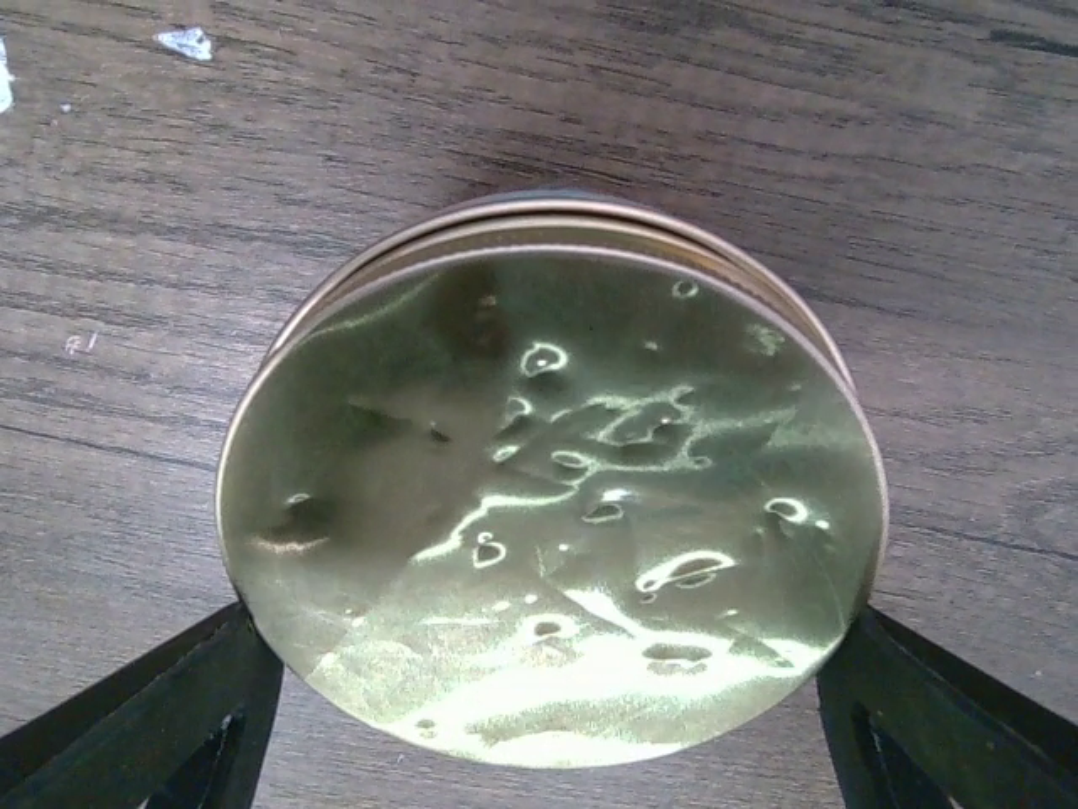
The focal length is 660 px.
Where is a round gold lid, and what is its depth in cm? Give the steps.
Pixel: (548, 508)
Endpoints: (223, 508), (880, 508)
Apparent size = 880 - 223 = 657 px
Actual size ≈ 7.9 cm
Distance from the camera = focal length · actual size / apparent size = 660 · 7.9 / 657 = 7.9 cm
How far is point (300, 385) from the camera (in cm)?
7.3
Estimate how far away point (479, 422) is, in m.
0.07
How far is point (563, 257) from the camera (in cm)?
6.6
